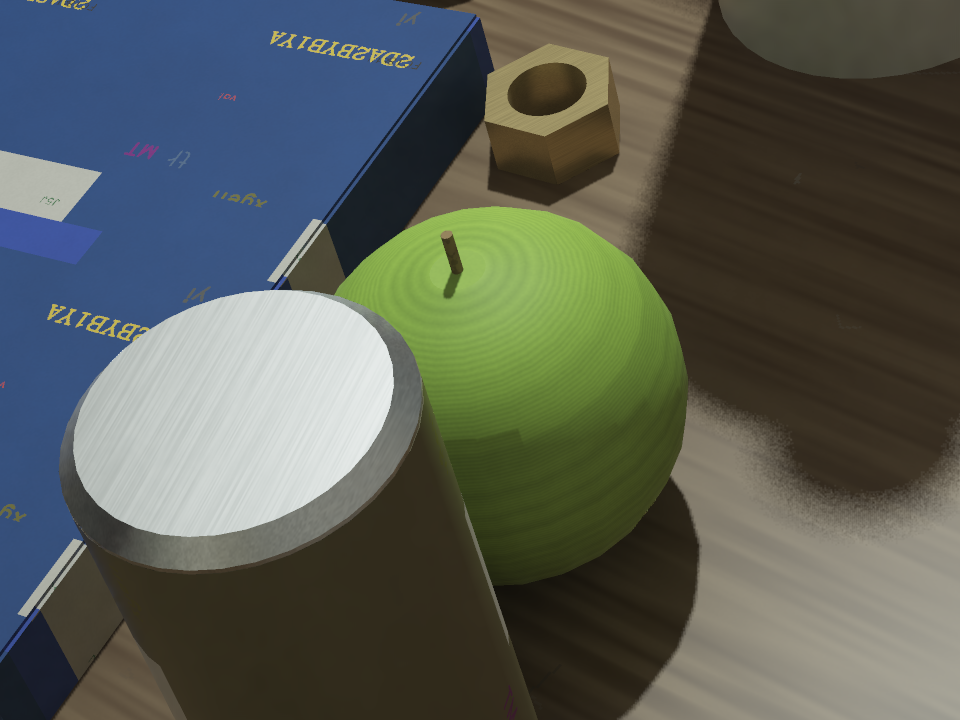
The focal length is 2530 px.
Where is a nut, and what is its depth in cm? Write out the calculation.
Position in the image: (553, 114)
Opposite edges: (487, 130), (617, 98)
Size in pixels = √((617 - 487)² + (130 - 98)²) = 134 px
True size ≈ 3.4 cm
Distance from the camera = focal length · true size / size in pixels = 2530 · 3.4 / 134 = 64.2 cm
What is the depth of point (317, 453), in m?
0.43
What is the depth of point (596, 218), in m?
0.64
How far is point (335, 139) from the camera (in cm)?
63.9
